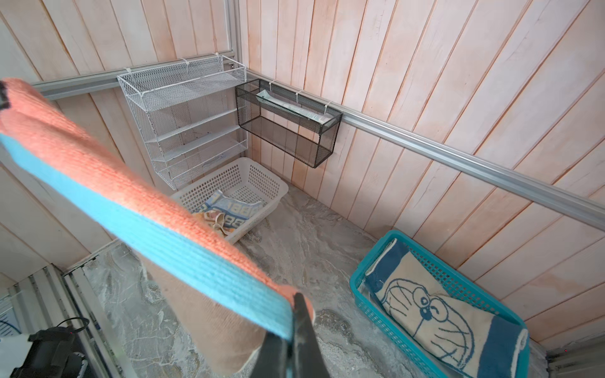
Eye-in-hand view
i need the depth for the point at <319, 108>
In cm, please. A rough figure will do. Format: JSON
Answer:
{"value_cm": 62}
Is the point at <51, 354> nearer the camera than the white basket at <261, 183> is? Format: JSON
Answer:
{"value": true}
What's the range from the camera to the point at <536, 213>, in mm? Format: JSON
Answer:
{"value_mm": 468}
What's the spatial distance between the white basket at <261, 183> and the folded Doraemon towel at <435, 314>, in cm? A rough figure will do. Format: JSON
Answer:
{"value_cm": 66}
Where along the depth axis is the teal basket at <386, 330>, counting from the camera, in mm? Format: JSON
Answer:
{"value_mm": 526}
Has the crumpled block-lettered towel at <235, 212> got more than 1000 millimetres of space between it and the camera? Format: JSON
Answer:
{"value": false}
